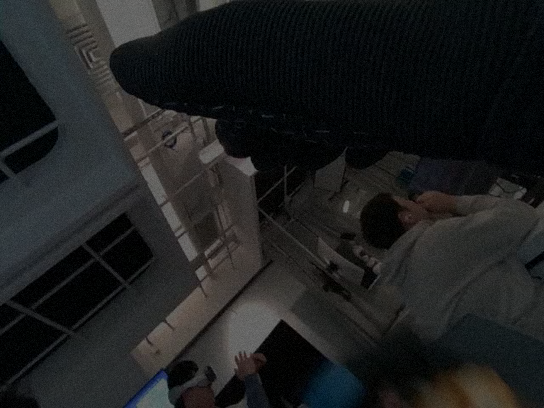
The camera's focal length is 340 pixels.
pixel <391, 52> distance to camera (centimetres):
6
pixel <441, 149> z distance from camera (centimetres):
6
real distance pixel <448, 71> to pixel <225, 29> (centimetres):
5
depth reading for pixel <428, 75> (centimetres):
6
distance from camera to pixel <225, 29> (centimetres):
7
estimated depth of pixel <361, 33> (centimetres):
6
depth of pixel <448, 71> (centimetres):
6
